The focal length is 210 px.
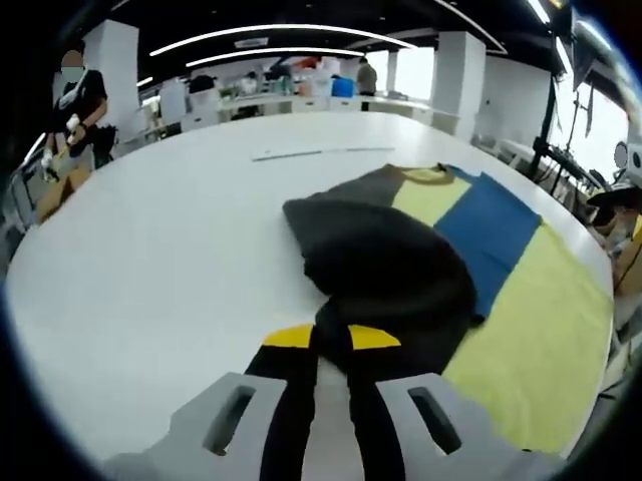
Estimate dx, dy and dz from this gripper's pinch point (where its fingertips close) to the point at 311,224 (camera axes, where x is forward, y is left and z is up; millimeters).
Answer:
(30, 11, 59)

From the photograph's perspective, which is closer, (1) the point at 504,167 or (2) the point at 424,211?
(2) the point at 424,211

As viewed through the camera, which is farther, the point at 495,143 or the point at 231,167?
the point at 495,143

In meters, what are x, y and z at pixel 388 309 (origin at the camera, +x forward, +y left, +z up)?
(0.112, -0.033, -0.041)

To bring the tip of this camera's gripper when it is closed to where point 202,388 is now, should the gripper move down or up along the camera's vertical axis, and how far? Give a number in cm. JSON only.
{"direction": "down", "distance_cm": 3.7}

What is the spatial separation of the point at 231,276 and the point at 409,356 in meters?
0.135

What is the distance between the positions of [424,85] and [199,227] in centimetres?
559.8

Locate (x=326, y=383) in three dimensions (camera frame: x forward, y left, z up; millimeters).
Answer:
(96, 2, -80)

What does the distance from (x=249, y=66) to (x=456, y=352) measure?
6.722 meters

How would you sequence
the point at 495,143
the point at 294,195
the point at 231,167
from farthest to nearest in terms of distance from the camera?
1. the point at 495,143
2. the point at 231,167
3. the point at 294,195

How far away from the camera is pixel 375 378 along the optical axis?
0.202ft

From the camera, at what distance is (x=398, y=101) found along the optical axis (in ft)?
8.471

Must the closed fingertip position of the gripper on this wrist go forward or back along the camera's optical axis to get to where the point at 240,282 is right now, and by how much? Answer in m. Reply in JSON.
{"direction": "forward", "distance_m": 0.023}

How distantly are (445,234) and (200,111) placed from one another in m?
2.351

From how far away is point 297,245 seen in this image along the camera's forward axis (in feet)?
0.592

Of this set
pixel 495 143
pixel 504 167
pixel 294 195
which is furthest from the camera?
pixel 495 143

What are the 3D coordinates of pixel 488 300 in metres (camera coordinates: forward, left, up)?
(0.127, -0.123, -0.050)

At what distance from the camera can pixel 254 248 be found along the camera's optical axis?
0.175 m

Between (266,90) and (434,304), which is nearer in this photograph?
(434,304)

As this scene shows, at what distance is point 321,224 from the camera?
149 mm

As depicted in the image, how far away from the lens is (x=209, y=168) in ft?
1.057

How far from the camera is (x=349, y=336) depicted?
0.313ft

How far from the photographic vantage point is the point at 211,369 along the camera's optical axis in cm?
9.4

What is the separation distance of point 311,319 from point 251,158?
12.66 inches

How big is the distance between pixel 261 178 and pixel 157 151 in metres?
0.568

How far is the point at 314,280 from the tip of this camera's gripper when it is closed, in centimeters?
2.6

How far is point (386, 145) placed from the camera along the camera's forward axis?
0.435 m
